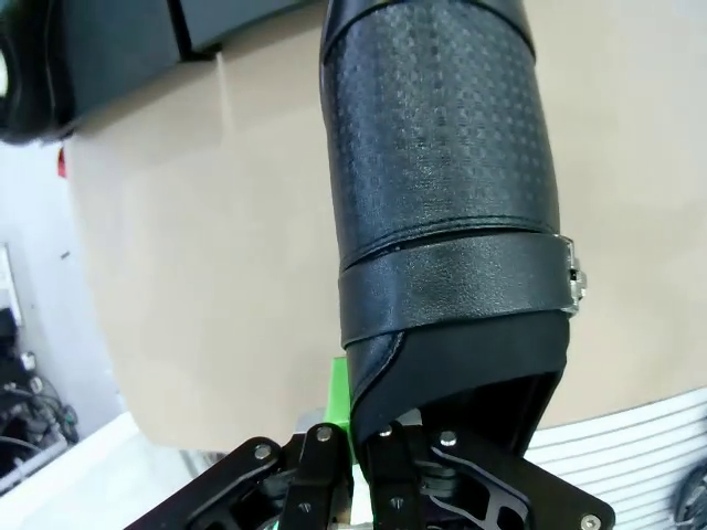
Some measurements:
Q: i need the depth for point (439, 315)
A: Close to 9.4 centimeters.
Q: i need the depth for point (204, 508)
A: Close to 7.9 centimeters.
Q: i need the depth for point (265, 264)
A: Close to 36.3 centimeters.
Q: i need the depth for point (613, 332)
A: Close to 30.3 centimeters.
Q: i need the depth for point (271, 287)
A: Close to 36.6 centimeters.
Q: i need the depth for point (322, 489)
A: Close to 8.3 centimeters.
